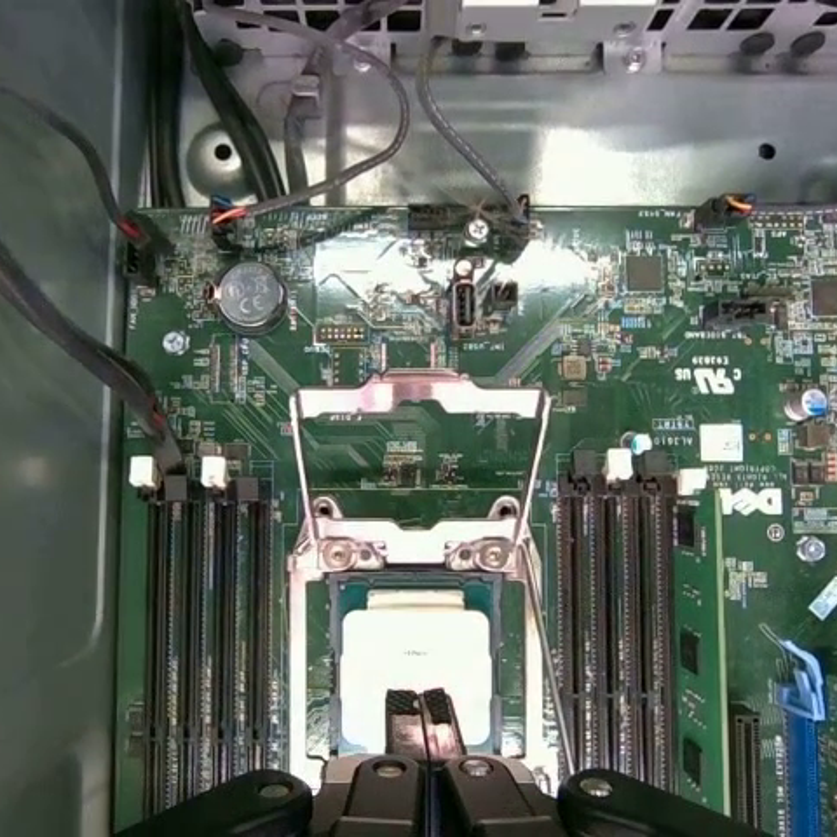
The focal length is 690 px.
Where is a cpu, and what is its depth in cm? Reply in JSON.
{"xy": [415, 651], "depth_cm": 19.9}
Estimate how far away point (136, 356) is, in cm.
21.5
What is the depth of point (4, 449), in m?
0.155
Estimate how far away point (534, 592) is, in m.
0.206
